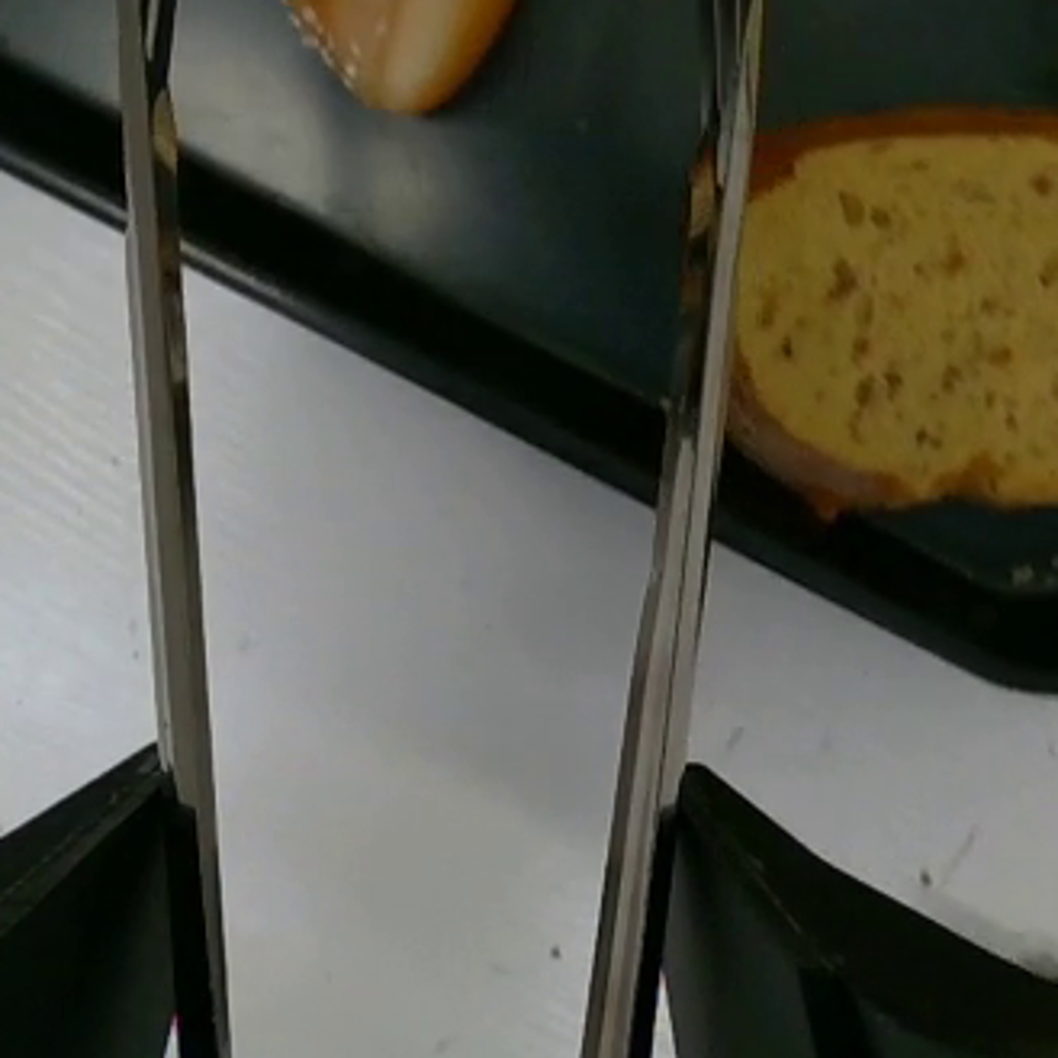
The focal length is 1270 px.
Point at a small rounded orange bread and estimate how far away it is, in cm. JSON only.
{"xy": [1004, 303], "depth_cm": 22.3}
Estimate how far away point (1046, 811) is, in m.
0.29
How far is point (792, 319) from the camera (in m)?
0.23
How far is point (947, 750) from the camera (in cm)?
28.7
